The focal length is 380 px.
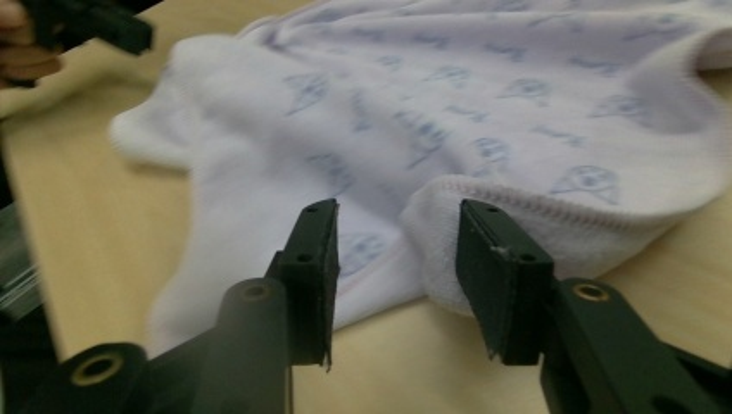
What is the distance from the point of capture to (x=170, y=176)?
0.857ft

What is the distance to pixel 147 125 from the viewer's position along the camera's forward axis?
0.275 metres

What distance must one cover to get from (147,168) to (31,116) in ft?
0.696

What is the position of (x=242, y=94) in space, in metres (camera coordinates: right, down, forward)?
(-0.078, -0.071, 0.237)

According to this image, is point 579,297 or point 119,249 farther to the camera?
point 119,249

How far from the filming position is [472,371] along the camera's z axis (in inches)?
5.66

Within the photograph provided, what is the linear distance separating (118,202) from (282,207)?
0.434 ft

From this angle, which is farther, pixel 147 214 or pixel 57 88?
pixel 57 88

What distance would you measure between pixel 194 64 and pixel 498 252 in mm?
263

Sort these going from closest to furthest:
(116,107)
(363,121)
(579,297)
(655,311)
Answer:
(579,297)
(655,311)
(363,121)
(116,107)

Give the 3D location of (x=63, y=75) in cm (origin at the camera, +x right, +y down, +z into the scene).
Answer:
(-34.5, -15.0, 42.4)

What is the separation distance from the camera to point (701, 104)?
16.7 cm

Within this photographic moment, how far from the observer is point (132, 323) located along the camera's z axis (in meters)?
0.192

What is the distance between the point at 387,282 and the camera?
0.166m

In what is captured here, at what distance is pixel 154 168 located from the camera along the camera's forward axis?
27.2cm

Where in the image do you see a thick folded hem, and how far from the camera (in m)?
(536, 209), 0.112 m

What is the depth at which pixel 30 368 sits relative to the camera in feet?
0.860

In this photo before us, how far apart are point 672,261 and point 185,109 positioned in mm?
299
